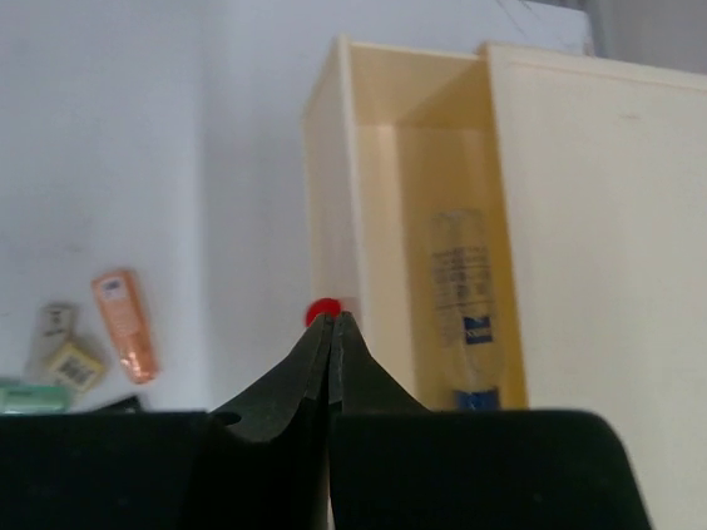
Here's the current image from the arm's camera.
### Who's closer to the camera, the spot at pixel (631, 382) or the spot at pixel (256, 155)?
I'd say the spot at pixel (631, 382).

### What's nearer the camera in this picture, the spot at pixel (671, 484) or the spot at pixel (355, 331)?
the spot at pixel (355, 331)

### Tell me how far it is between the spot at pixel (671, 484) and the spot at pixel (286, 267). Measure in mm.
Somewhere around 296 mm.

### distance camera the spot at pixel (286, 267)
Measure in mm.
The spot at pixel (286, 267) sits about 416 mm away.

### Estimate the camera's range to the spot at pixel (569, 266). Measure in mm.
209 mm from the camera.

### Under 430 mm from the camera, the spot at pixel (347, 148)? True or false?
true

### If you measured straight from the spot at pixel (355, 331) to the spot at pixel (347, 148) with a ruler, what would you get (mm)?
My estimate is 87 mm.

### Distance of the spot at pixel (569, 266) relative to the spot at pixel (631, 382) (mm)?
56 mm or so.

